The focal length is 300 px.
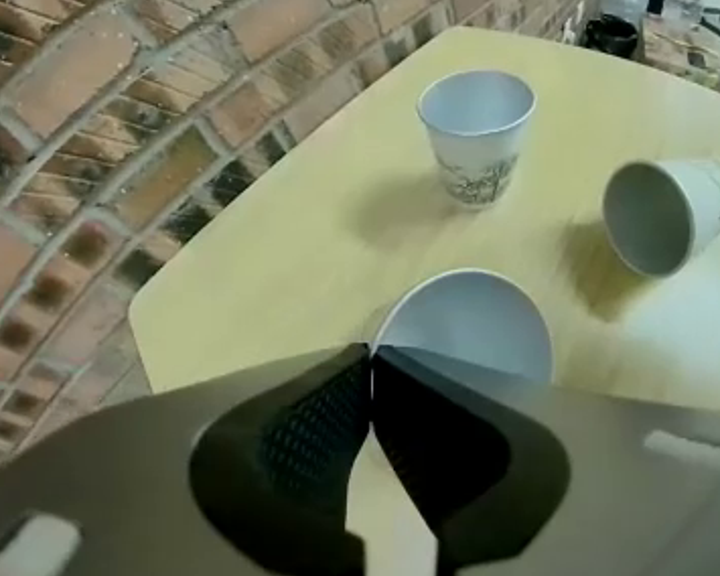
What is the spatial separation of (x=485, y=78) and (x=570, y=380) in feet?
0.68

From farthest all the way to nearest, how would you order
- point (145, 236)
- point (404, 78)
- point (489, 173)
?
point (404, 78)
point (145, 236)
point (489, 173)

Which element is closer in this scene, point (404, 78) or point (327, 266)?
point (327, 266)

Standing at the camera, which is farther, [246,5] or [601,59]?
[601,59]

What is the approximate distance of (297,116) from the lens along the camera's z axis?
0.997ft

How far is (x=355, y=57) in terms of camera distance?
30.2 centimetres

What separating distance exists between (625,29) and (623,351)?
5.977 feet

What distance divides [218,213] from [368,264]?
0.623 ft

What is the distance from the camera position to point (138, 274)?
0.29 meters

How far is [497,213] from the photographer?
0.22 meters

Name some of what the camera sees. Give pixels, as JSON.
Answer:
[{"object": "upright cup", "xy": [475, 130]}, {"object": "tipped cup", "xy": [670, 213]}]

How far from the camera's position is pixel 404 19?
0.31 meters

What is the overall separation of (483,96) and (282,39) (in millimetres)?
208

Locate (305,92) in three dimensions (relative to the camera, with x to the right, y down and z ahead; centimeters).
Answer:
(-6.3, -21.4, 29.0)

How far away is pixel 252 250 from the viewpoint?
0.914 ft

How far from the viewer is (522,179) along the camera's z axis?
0.23 metres

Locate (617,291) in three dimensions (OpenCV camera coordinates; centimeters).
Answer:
(17.0, 1.2, 17.3)

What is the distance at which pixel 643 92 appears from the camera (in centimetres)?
21.2
